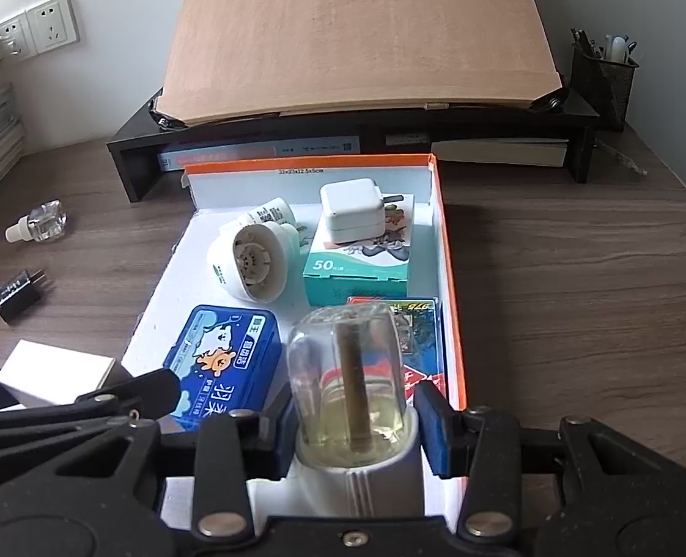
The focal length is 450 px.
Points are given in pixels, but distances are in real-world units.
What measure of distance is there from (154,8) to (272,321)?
0.495 meters

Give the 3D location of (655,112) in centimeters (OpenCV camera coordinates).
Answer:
(47.4, -25.5, 54.4)

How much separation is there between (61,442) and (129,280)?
294mm

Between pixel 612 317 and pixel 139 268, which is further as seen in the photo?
pixel 139 268

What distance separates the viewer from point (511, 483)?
0.214 ft

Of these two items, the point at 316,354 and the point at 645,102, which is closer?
the point at 316,354

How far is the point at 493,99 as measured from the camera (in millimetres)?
351

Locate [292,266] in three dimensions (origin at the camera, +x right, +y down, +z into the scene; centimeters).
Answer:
(-3.8, -0.9, 34.1)

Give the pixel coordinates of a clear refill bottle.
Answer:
[347, 375]

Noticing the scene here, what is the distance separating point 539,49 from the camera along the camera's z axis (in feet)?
1.226

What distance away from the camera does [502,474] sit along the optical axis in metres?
0.069

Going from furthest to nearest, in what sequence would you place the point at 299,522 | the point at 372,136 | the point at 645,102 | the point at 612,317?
the point at 645,102, the point at 372,136, the point at 612,317, the point at 299,522

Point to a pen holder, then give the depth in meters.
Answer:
(604, 81), 0.457 meters

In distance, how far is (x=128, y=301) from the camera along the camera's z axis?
0.342 metres

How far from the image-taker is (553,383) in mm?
254

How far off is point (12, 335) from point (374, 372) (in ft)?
1.197

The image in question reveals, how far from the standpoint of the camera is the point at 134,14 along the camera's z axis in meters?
0.501

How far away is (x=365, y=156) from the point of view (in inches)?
14.71

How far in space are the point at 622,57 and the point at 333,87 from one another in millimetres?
358
